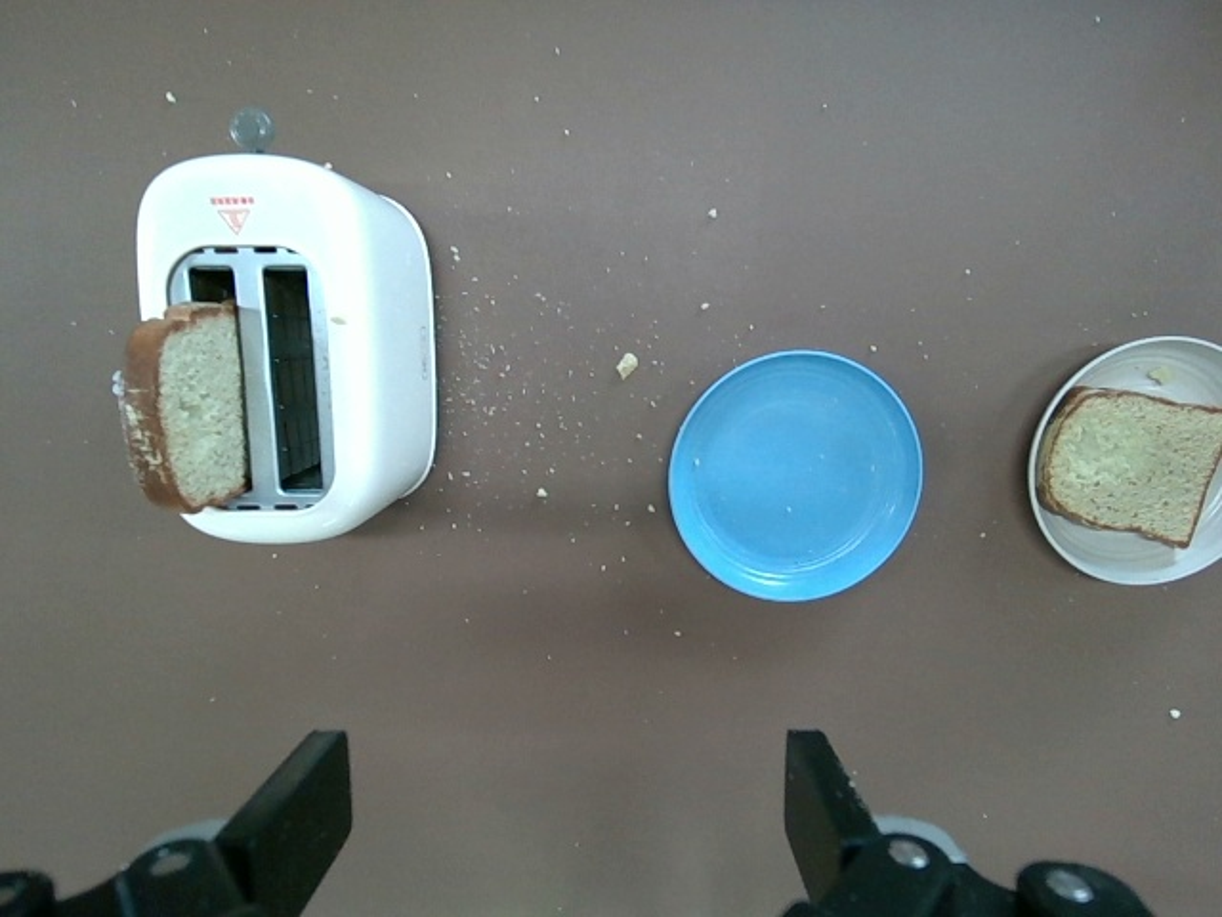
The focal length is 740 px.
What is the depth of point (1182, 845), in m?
0.659
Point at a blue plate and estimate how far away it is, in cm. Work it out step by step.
Location: (795, 459)
Edge pixels: (669, 476), (921, 476)
Apparent size = 921 - 669 = 252 px
Physical size ~ 19.8 cm
Depth = focal length * physical size / apparent size = 740 * 19.8 / 252 = 58.1 cm
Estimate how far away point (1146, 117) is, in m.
0.552
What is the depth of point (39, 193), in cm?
55.2
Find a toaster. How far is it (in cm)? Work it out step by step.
Location: (319, 258)
Edge pixels: (278, 155), (297, 540)
Apparent size = sqrt((297 - 278)**2 + (540 - 155)**2) = 385 px
Physical size ~ 21.7 cm
Depth = focal length * physical size / apparent size = 740 * 21.7 / 385 = 41.7 cm
